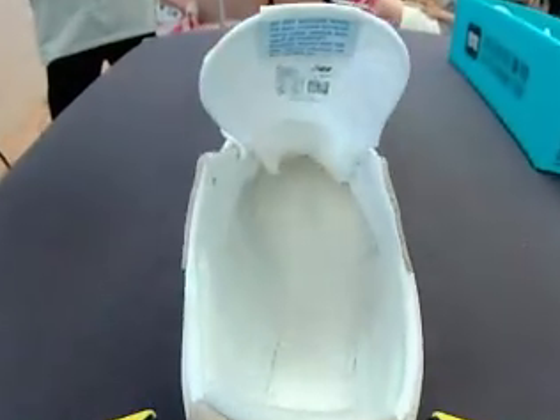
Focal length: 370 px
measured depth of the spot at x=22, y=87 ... 101.6in.
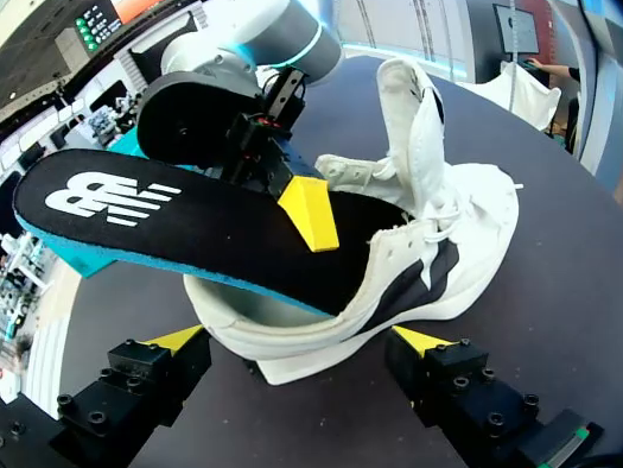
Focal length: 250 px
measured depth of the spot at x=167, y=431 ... 6.3in.
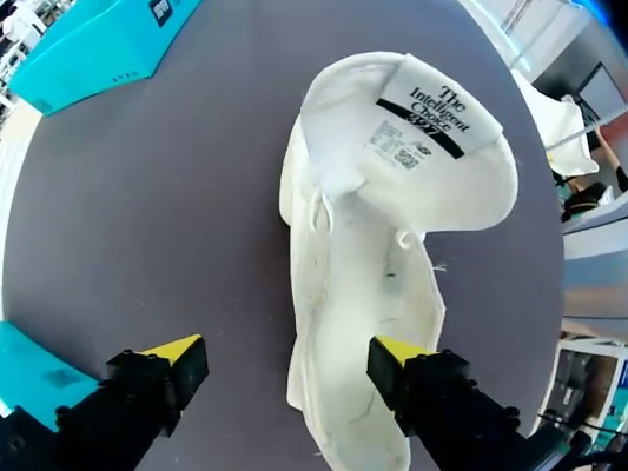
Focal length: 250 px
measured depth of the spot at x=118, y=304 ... 7.5in.
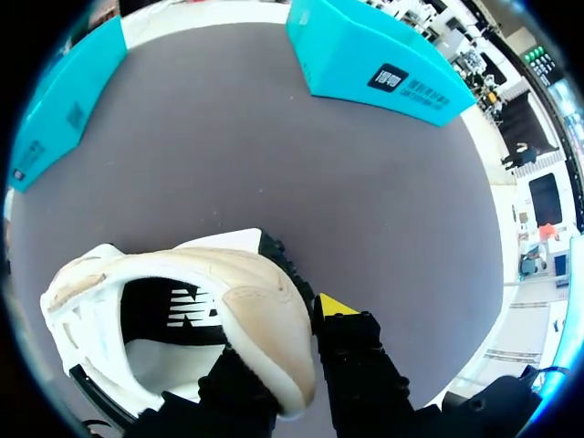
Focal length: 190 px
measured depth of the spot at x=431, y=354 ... 9.2in.
